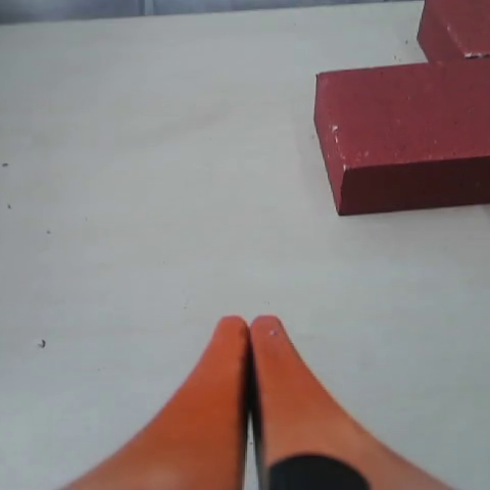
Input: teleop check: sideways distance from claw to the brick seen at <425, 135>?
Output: Roughly 12.9 centimetres to the right for the brick seen at <425, 135>.
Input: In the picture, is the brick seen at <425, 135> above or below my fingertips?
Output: The brick seen at <425, 135> appears above the fingertips in the picture.
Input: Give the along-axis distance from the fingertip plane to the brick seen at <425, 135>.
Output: Roughly 26.2 centimetres.
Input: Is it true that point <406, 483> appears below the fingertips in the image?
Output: Yes.
